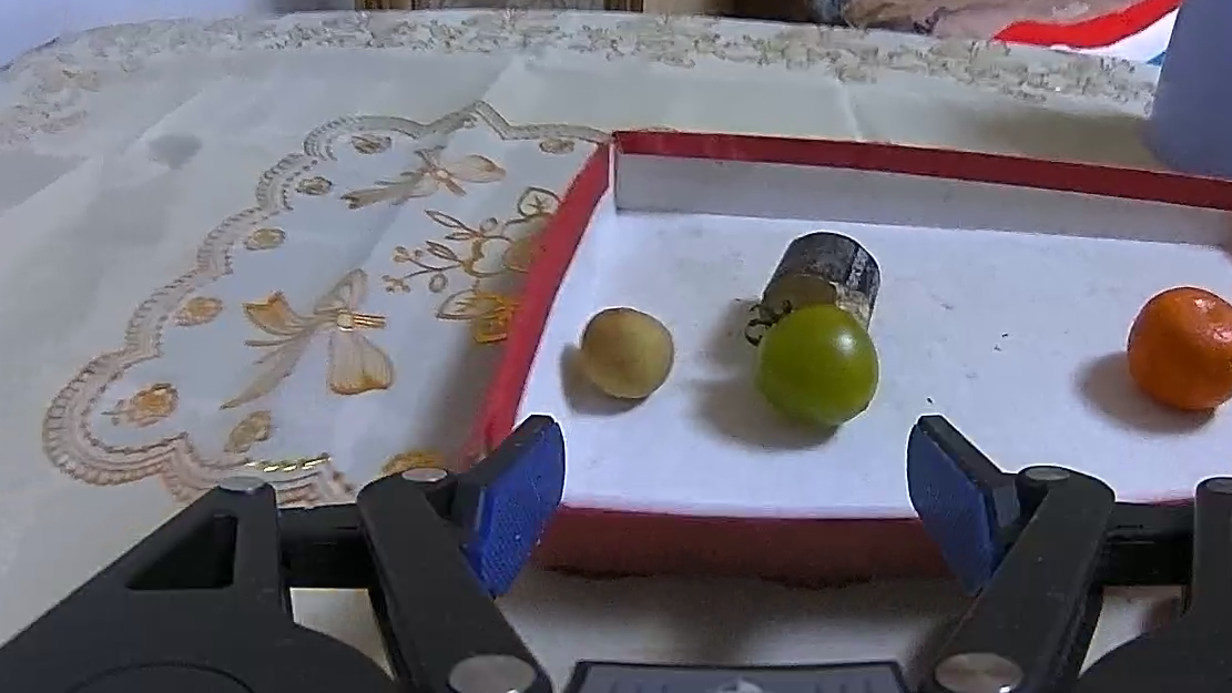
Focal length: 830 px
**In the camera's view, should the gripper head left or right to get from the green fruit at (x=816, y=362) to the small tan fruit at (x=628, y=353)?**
Left

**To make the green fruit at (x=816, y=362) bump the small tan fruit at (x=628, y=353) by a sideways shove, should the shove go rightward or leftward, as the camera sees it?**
Leftward

